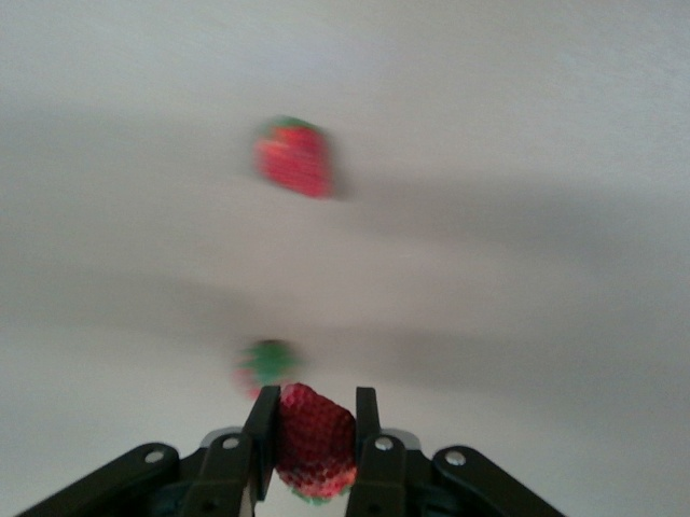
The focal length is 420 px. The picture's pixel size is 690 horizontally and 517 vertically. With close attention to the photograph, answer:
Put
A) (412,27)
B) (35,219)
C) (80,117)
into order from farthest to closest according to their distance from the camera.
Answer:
(35,219), (80,117), (412,27)

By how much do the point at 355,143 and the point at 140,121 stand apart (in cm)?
10.8

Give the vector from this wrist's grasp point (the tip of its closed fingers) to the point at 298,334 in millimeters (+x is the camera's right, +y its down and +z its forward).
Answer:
(-18, -16, 82)

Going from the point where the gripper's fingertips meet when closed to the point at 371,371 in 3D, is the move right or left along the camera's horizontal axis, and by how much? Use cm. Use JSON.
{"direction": "right", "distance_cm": 2.5}

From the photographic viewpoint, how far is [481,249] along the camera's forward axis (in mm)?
222

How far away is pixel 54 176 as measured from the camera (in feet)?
0.719

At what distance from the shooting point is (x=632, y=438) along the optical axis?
26.0cm

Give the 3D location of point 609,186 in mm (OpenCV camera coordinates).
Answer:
(131, -37, 206)

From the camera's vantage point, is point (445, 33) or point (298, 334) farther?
point (298, 334)

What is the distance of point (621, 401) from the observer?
251 millimetres

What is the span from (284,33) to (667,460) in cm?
33.8

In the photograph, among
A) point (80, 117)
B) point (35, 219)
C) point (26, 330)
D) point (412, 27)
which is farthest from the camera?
point (26, 330)

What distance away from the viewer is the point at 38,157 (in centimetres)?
21.6

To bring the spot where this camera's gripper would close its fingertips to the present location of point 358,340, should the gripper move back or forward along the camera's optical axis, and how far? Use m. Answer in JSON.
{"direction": "forward", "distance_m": 0.082}

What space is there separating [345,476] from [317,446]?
0.014m

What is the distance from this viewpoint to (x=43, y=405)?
276 mm

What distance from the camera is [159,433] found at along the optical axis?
0.915ft

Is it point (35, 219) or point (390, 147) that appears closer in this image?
point (390, 147)

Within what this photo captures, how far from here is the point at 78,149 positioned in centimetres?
21.3

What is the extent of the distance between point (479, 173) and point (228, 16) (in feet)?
0.456

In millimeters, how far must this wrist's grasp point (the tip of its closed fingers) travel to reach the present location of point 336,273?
85

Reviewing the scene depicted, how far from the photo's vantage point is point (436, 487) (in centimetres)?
10.6

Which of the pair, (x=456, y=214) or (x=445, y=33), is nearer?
(x=445, y=33)

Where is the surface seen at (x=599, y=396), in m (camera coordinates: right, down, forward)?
(0.153, 0.083, 0.251)

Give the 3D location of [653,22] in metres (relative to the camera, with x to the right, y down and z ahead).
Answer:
(0.133, -0.104, 0.180)

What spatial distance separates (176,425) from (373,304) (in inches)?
6.28

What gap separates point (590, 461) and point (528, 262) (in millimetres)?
150
